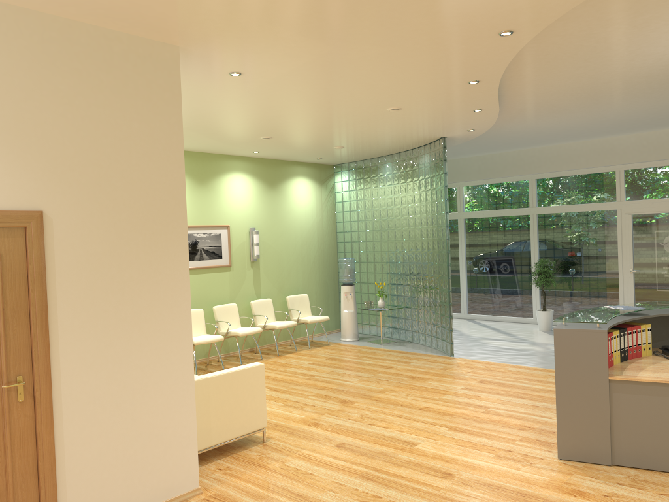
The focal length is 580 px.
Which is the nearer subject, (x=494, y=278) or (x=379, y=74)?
(x=379, y=74)

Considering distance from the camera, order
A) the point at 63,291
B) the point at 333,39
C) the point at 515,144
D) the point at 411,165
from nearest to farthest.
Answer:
the point at 63,291, the point at 333,39, the point at 411,165, the point at 515,144

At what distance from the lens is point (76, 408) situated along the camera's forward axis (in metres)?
3.70

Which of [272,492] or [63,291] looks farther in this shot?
[272,492]

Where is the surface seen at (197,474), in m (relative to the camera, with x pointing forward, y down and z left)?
(4.36, 1.68, 1.03)

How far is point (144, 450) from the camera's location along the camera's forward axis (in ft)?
13.3

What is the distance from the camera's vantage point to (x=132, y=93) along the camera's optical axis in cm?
402

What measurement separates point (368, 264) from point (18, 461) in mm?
8076

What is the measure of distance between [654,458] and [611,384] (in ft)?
2.01

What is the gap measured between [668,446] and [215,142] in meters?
6.62

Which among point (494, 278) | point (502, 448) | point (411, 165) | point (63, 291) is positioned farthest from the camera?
point (494, 278)

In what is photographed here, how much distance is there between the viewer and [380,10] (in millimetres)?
3770

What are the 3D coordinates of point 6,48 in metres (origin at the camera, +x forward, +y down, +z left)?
(3.43, -1.20, 1.94)

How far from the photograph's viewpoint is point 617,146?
10.4 meters

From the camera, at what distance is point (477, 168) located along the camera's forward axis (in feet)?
40.3

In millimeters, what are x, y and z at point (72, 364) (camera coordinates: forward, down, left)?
(3690, 722, 1667)

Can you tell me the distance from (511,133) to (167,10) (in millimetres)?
7146

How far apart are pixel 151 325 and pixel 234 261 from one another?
569 cm

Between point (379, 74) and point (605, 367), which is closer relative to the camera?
point (605, 367)

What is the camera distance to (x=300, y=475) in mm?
4627

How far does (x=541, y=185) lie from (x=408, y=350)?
456 cm

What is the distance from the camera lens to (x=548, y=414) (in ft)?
19.4

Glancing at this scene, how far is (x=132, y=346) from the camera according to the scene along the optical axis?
157 inches
